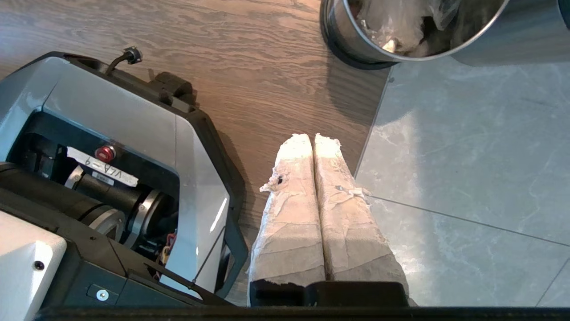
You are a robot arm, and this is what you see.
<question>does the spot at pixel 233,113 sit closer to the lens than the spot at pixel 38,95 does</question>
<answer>nope</answer>
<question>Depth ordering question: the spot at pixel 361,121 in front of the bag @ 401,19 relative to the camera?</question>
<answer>nope</answer>
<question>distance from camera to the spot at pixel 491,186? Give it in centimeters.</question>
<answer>The depth is 71.3 centimeters.</answer>
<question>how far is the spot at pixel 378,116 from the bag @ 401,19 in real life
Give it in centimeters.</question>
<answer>Around 24.4 centimeters, point to point.</answer>
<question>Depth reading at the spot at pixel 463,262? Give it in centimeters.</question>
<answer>Close to 78.2 centimeters.</answer>
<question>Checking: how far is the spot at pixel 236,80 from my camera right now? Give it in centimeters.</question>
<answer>The camera is 67.6 centimeters from the spot at pixel 236,80.</answer>
